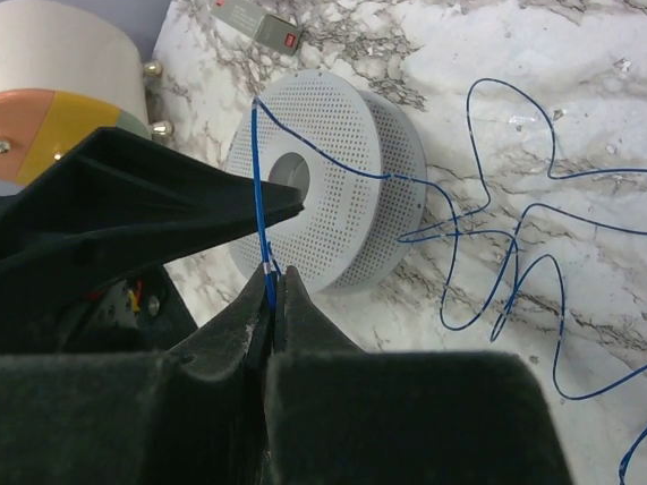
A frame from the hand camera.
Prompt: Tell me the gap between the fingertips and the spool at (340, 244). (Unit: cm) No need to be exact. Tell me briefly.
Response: It's 19 cm.

